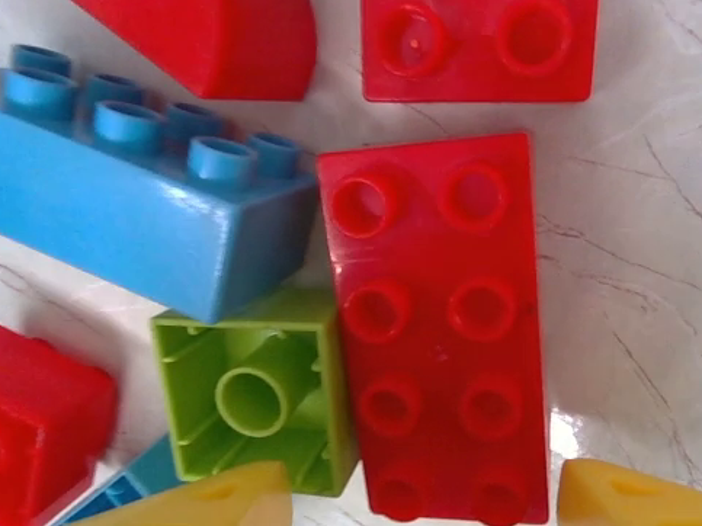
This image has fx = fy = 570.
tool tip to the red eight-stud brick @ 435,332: 3 centimetres
